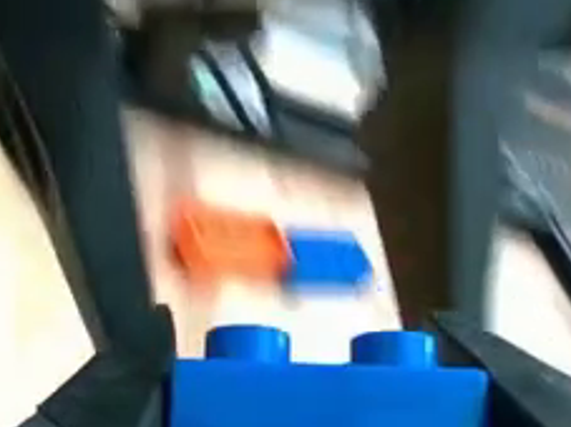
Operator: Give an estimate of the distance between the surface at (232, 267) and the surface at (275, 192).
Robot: 10.9 centimeters
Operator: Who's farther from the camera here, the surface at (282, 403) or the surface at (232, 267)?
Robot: the surface at (232, 267)
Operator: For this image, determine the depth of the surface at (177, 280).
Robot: 45.8 centimeters
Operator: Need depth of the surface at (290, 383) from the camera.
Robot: 8.3 centimeters
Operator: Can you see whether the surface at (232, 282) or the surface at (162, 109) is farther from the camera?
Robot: the surface at (162, 109)
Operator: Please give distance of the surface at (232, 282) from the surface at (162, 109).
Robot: 15.7 centimeters
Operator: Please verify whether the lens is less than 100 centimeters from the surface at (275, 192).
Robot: yes
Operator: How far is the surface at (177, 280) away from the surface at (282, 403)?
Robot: 38.1 centimeters
